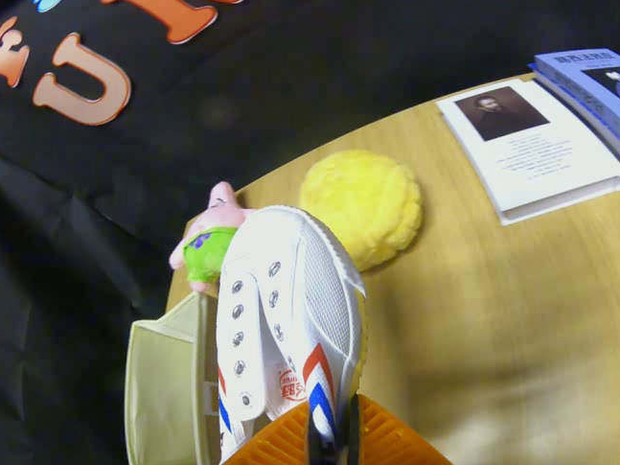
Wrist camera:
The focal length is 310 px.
What's the length of the vector from the yellow round cushion @ [363, 205] to the beige storage box @ [164, 394] (cm)? Answer: About 45.3 centimeters.
Tell me: the yellow round cushion @ [363, 205] or the wooden table @ [558, 318], which is nearer the camera? Answer: The wooden table.
Which of these two is further from the camera: the open white booklet @ [528, 153], the beige storage box @ [164, 394]? Answer: The beige storage box.
How long would a straight line from the open white booklet @ [528, 153] to the wooden table @ [558, 318] be (cm)? Answer: About 23.7 centimeters.
Is the spot at pixel [532, 347] more remote from the camera than the spot at pixel [226, 240]? Answer: No.
Which is farther away in this picture, the spot at pixel [181, 250] or the spot at pixel [154, 343]? Answer: The spot at pixel [181, 250].
From the camera, how far is the spot at pixel [328, 335] (cm)? Answer: About 12.6 centimeters.
For this image, is the camera closer to the spot at pixel [219, 204] or not, when compared with the spot at pixel [425, 416]? Answer: No.
